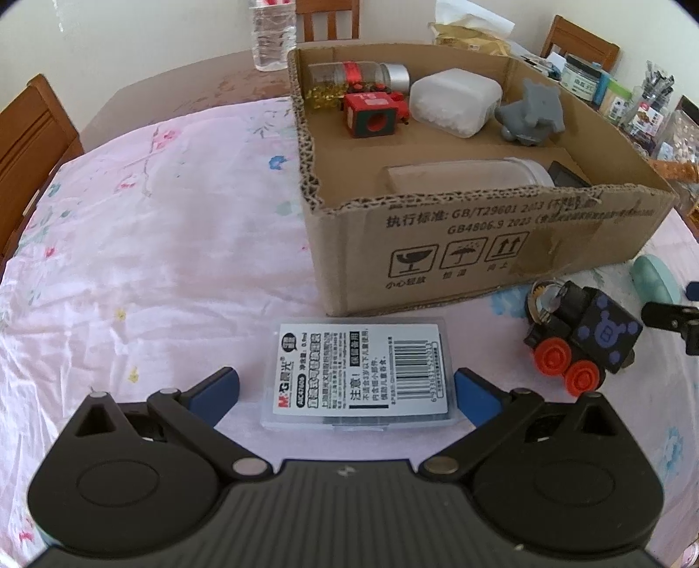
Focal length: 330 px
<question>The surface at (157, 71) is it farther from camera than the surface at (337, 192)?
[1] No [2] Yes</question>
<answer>[2]</answer>
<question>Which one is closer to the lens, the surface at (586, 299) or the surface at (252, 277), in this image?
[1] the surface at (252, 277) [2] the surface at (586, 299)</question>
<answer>[2]</answer>
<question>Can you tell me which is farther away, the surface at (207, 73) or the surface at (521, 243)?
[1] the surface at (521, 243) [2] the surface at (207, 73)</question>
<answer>[2]</answer>
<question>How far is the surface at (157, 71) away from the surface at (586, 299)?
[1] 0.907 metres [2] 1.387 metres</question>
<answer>[2]</answer>
